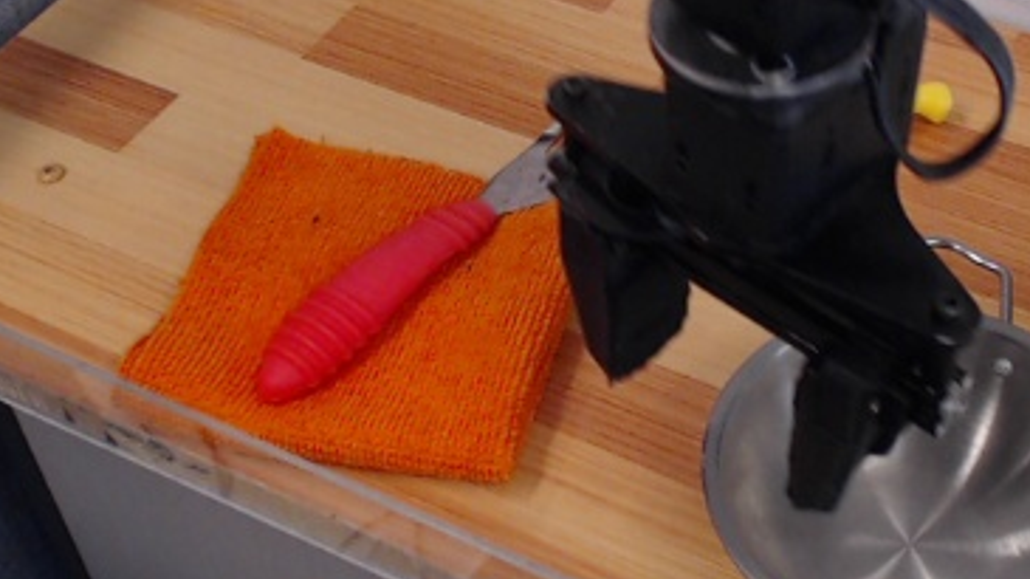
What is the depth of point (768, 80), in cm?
28.6
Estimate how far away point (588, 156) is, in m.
0.355
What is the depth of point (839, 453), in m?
0.334
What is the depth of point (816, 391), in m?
0.327
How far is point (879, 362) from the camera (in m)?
0.320
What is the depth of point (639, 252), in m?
0.363
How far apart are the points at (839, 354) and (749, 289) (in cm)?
2.7
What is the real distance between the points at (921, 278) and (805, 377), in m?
0.030
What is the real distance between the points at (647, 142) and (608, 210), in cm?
1.9
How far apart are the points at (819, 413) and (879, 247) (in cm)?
3.5
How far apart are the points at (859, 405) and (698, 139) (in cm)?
5.8
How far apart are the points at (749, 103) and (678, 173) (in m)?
0.039
